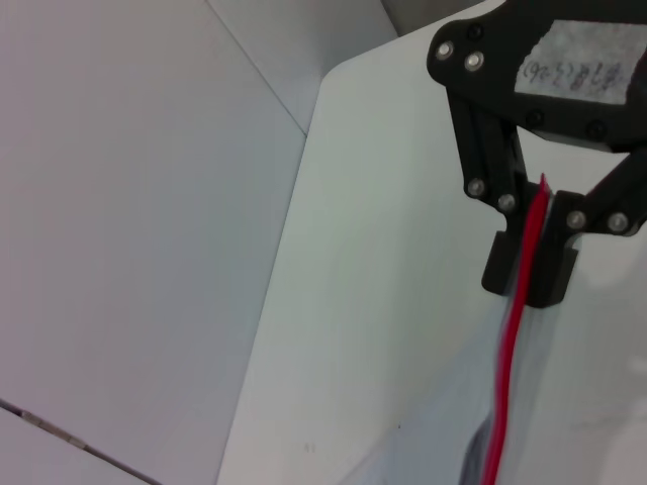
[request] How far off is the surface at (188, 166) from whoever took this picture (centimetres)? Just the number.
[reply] 49.5
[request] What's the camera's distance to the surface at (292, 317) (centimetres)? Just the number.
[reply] 51.3
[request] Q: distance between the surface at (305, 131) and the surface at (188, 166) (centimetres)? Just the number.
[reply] 21.0
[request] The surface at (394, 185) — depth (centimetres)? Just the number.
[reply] 54.3
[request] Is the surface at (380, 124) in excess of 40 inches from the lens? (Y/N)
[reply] N
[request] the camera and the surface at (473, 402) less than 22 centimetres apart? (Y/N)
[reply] N
